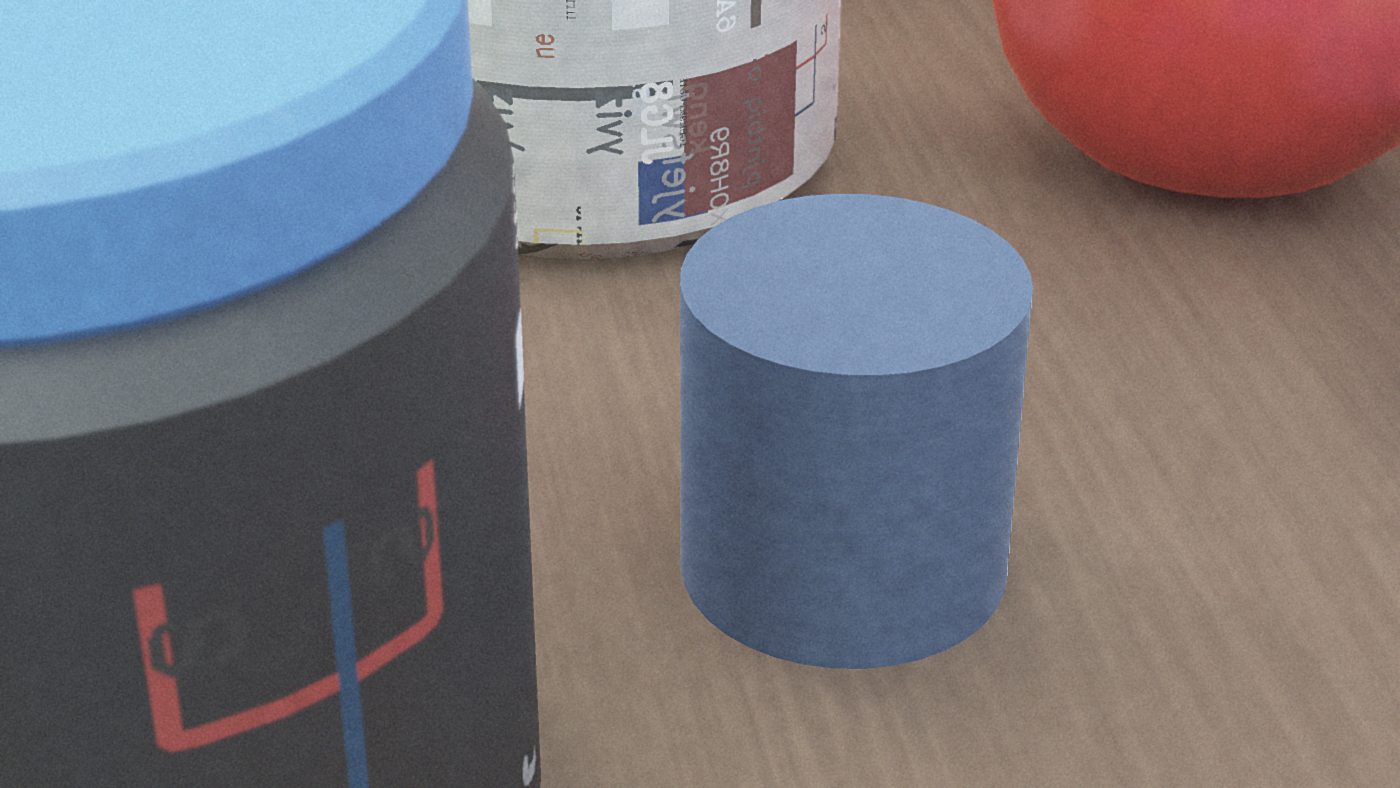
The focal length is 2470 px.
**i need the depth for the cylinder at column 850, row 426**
27.1 centimetres

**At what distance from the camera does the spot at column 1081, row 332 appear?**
35.2 centimetres

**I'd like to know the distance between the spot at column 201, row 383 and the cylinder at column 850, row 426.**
9.7 centimetres

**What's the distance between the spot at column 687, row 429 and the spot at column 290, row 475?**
9.5 centimetres

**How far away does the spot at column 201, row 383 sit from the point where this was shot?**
19.1 centimetres

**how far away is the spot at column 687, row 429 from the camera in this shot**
28.9 centimetres

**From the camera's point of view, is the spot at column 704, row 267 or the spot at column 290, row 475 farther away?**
the spot at column 704, row 267

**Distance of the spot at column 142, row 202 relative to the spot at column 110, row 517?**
2.6 centimetres

